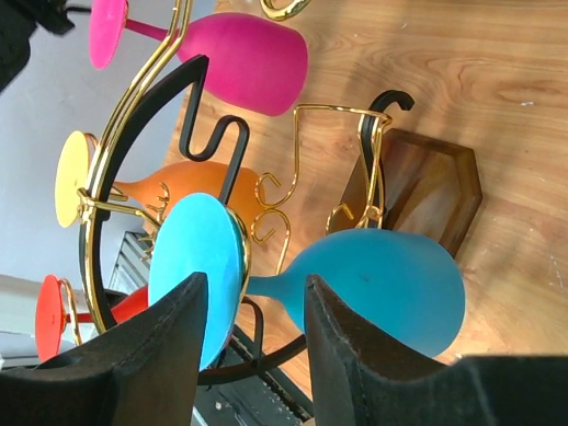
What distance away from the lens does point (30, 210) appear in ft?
2.436

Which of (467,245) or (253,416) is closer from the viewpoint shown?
(467,245)

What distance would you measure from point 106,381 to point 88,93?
780 mm

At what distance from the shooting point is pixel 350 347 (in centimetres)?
8.3

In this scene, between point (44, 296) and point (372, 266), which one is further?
point (44, 296)

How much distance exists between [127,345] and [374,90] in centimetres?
44.1

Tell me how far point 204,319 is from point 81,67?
0.711 m

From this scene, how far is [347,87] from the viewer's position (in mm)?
501

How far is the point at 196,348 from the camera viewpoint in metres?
0.127

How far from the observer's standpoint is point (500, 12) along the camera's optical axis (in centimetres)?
38.6

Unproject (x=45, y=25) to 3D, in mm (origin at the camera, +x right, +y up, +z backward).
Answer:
(-226, 178, -402)

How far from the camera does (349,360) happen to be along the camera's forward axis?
0.075 m

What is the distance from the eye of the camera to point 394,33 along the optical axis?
1.529ft

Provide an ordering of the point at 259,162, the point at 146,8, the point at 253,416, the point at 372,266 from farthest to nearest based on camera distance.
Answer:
the point at 146,8 > the point at 259,162 > the point at 253,416 > the point at 372,266

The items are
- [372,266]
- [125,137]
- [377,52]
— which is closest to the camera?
[372,266]

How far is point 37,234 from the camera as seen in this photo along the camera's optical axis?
30.07 inches

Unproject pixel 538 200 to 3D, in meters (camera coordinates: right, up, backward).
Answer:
(0.200, 0.009, -0.337)

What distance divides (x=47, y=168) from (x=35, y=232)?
0.123 meters

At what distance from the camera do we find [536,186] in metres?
0.340

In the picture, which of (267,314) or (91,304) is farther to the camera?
(267,314)

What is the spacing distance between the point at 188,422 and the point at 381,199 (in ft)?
1.005

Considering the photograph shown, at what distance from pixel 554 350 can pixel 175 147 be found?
25.73 inches

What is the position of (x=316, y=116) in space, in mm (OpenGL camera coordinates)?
(39, 118, -531)
